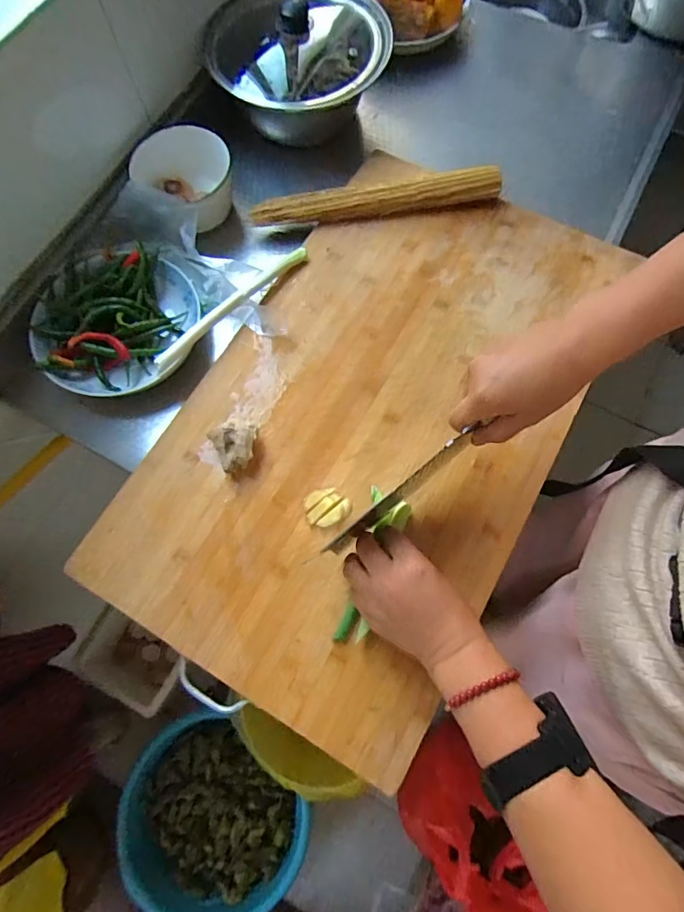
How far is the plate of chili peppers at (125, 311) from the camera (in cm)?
55.6
